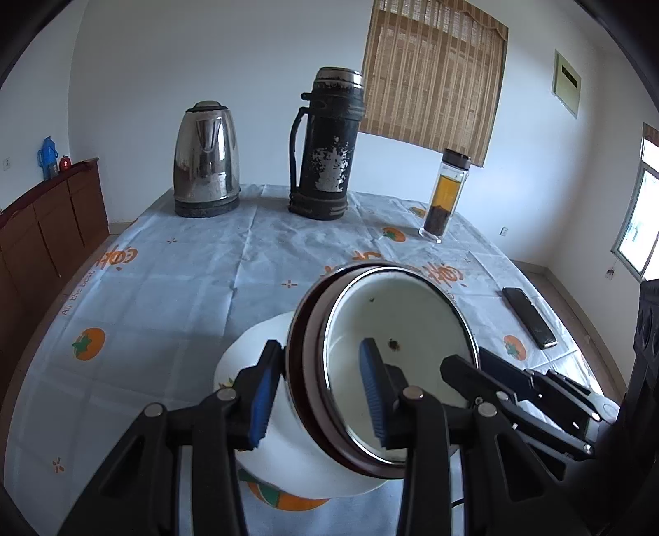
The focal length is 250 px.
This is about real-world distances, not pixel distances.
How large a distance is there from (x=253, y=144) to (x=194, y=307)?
1604 mm

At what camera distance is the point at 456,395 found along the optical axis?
12.8cm

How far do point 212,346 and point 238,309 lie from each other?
6.2 centimetres

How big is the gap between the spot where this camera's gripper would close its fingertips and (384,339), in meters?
0.053

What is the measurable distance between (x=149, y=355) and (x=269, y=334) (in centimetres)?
14.4

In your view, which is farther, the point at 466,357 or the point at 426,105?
the point at 426,105

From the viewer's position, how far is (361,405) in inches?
5.24

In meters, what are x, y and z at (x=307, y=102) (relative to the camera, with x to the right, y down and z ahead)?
(-0.096, -1.188, 1.365)

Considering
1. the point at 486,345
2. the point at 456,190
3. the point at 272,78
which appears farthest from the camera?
the point at 272,78

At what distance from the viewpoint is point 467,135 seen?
4.965ft

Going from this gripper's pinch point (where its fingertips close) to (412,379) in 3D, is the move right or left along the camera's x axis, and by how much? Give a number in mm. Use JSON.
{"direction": "right", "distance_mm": 61}

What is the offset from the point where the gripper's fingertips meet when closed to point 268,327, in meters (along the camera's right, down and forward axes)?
(-0.051, 0.009, 0.102)

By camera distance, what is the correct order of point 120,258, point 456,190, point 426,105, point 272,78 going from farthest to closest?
point 426,105 → point 272,78 → point 456,190 → point 120,258

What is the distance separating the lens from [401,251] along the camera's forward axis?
47.6 centimetres

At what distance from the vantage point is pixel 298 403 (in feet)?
0.300

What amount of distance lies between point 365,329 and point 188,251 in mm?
345

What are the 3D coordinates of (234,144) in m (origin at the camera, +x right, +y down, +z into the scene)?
(-0.192, -0.299, 0.468)

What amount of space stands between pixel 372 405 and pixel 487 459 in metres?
0.049

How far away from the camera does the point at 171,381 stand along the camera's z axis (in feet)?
0.678

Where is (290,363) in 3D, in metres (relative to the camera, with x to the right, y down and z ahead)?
(-0.013, 0.034, 0.100)

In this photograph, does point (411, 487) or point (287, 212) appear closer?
point (411, 487)

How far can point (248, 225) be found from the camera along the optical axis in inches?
18.60

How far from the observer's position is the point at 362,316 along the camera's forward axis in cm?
15.4

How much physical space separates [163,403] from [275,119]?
1.734m

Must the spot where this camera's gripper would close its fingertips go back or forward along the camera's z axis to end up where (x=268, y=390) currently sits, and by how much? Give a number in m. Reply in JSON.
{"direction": "back", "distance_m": 0.041}

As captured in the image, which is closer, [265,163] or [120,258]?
[120,258]

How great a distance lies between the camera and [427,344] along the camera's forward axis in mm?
155
